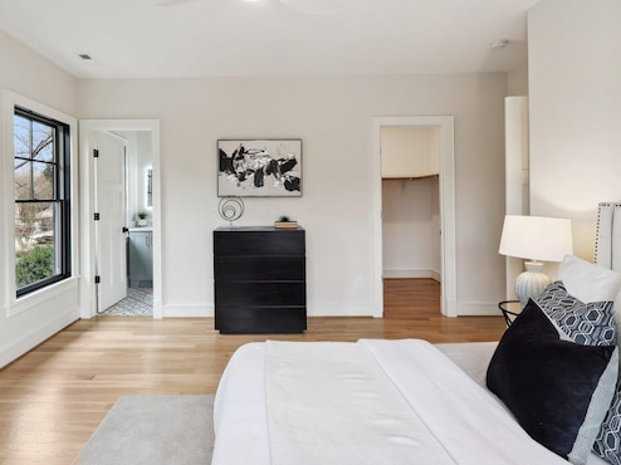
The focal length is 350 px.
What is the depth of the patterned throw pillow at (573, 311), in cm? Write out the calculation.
Endpoints: (534, 299), (615, 331)
Physical size ≈ 30.2 cm
Apparent size = √((615 - 534)² + (331 - 299)²) = 87 px
Distance from the camera = focal length × physical size / apparent size = 350 × 30.2 / 87 = 121.5 cm
